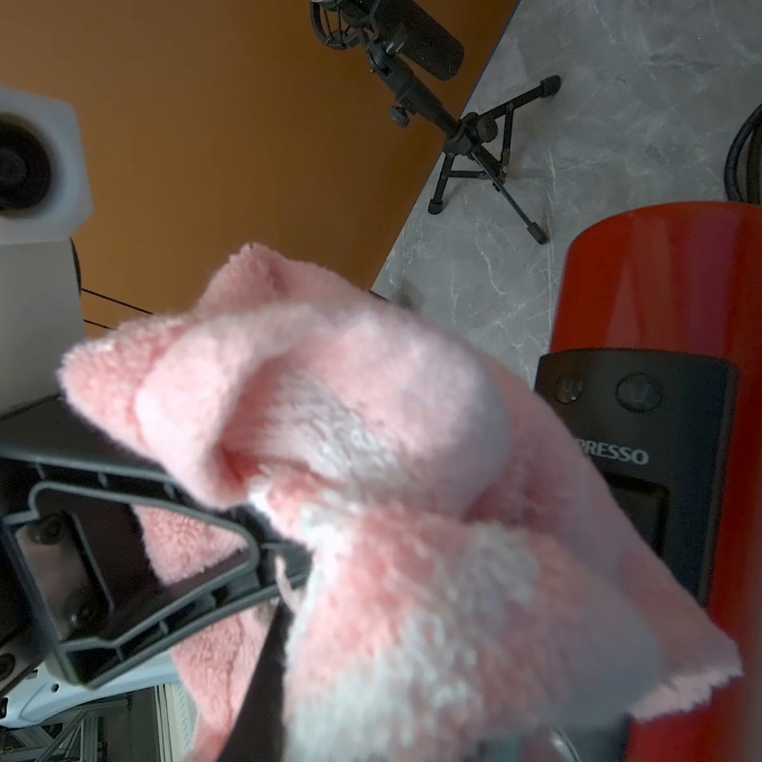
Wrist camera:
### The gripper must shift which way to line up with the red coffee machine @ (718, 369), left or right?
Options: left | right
right

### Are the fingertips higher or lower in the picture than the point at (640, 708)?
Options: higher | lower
higher

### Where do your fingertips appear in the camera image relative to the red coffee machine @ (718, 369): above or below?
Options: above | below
below

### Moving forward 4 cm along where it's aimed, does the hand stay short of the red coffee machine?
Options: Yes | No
Yes

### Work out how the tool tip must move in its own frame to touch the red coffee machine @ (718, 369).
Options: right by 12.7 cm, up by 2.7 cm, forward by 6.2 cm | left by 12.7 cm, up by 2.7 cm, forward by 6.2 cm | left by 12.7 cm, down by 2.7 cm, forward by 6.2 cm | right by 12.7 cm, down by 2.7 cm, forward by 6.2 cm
right by 12.7 cm, up by 2.7 cm, forward by 6.2 cm

